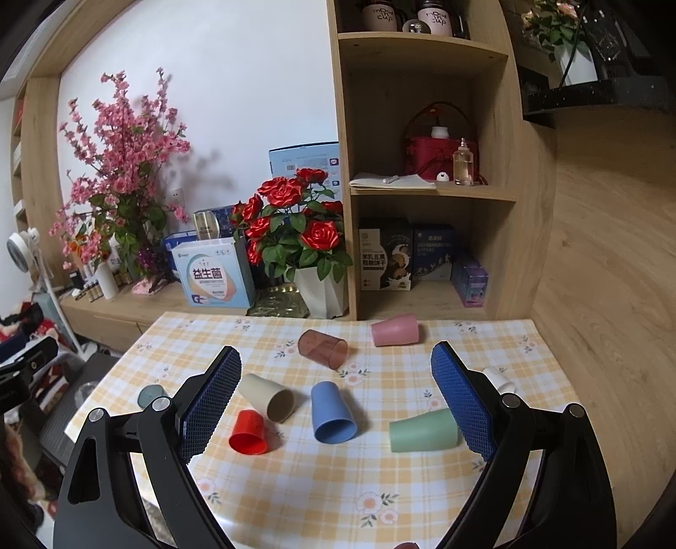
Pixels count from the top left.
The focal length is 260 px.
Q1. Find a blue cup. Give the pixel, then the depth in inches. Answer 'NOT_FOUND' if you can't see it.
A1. (333, 413), 14.8 inches

